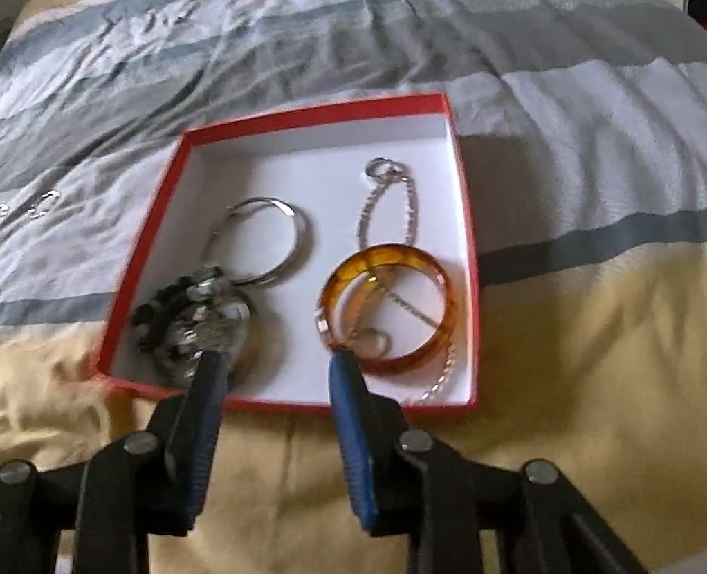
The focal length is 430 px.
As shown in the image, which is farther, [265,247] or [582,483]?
[265,247]

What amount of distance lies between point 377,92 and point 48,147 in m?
0.41

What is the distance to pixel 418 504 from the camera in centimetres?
7.0

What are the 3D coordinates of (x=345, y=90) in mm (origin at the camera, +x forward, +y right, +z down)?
(346, -3, -172)

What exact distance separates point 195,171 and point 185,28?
0.44 meters

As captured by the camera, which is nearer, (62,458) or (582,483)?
(582,483)

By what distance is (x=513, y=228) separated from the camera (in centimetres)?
24.3

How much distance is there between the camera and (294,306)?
9.72 inches

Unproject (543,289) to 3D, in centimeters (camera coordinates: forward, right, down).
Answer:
(21.9, 10.6, 0.3)

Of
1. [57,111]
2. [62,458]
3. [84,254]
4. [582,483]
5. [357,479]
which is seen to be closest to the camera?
[357,479]

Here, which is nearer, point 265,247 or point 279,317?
point 279,317

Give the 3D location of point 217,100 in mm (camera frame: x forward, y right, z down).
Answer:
(385, -134, -189)

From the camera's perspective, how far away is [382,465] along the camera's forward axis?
0.08 meters

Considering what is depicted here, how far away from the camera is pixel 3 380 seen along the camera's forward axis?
229mm

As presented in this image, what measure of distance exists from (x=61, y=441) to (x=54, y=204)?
0.843 feet

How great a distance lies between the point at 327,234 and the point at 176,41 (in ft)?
1.60

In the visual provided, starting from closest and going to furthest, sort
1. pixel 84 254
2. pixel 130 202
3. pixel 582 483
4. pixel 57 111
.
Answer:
pixel 582 483 < pixel 84 254 < pixel 130 202 < pixel 57 111

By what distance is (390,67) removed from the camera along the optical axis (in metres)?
0.35

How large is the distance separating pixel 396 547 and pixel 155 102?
481 mm

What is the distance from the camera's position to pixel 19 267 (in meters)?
0.30

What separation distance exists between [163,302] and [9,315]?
16.4cm

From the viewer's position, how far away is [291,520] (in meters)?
0.17

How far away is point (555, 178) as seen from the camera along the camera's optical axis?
254 millimetres
